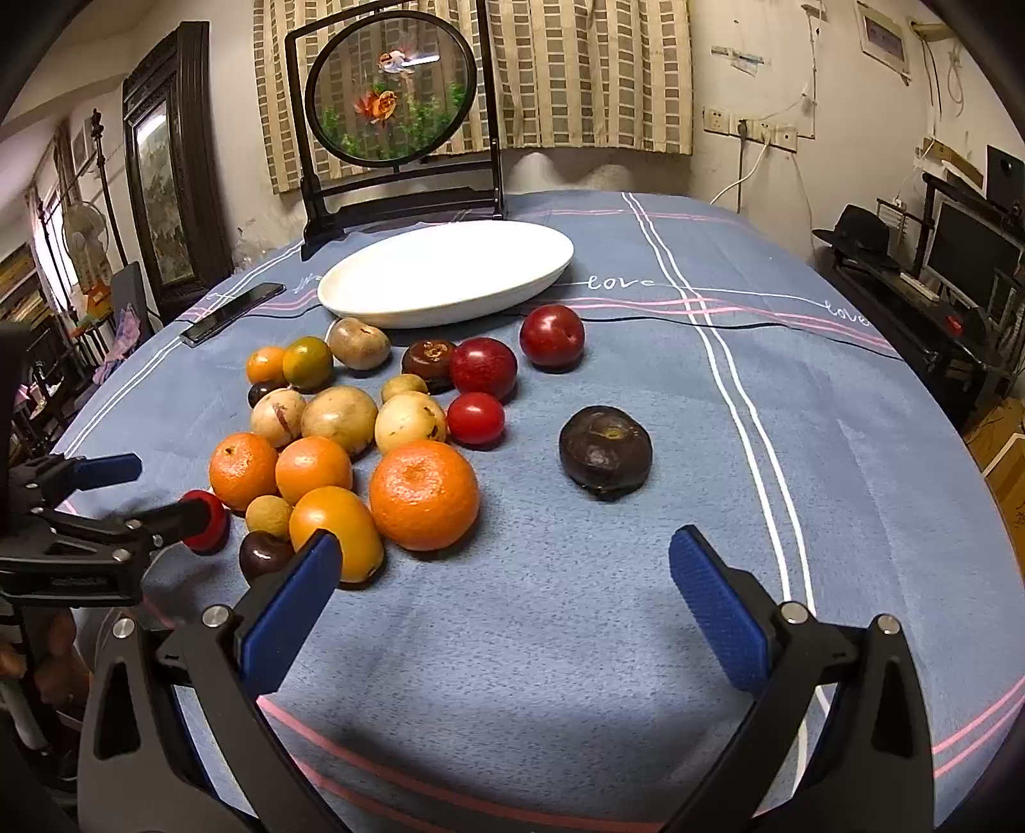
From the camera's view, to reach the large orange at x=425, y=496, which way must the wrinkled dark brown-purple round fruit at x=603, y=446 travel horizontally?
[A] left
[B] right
A

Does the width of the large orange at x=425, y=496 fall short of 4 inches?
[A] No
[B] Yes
B

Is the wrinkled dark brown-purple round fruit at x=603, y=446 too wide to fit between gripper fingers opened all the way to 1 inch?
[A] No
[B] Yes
B

